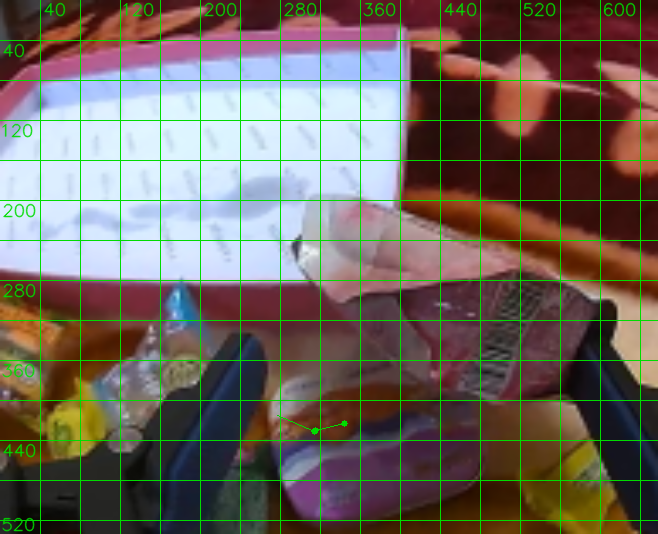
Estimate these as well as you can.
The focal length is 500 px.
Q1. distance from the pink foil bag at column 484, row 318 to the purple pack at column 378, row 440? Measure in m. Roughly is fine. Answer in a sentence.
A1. My estimate is 0.06 m.

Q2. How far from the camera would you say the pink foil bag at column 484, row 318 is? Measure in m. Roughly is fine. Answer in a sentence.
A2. I'd say 0.10 m.

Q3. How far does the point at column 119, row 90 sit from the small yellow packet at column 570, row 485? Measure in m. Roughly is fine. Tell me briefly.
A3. Estimated: 0.33 m.

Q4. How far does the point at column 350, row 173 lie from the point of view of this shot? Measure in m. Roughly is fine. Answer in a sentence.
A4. Its depth is about 0.22 m.

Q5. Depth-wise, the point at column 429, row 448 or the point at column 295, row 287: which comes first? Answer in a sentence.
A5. The point at column 429, row 448 is closer to the camera.

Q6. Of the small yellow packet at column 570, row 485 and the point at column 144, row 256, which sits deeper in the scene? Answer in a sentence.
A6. That's the point at column 144, row 256.

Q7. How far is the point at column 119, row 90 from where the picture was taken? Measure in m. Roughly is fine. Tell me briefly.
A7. 0.31 m, roughly.

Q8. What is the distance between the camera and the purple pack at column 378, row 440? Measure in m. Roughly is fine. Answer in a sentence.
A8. I'd estimate 0.13 m.

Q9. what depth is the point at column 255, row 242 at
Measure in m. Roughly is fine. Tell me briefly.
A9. 0.21 m.

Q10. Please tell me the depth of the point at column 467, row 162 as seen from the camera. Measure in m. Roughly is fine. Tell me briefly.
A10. Estimated at 0.23 m.

